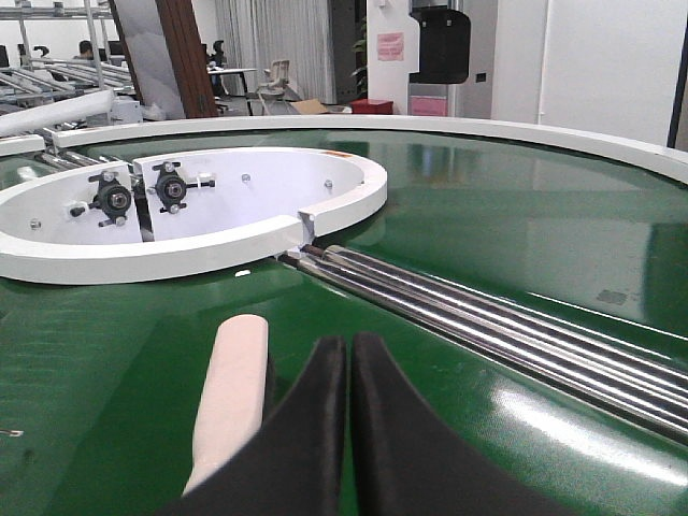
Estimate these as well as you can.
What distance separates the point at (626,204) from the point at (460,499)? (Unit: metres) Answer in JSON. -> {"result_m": 0.867}
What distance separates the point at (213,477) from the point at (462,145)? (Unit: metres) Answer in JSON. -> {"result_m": 1.295}
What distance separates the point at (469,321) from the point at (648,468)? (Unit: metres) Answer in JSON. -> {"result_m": 0.198}
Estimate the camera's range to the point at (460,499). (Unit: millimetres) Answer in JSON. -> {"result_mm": 59}
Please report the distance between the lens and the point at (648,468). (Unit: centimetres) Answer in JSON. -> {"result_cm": 31.9}
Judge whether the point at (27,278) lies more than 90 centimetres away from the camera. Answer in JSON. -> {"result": false}
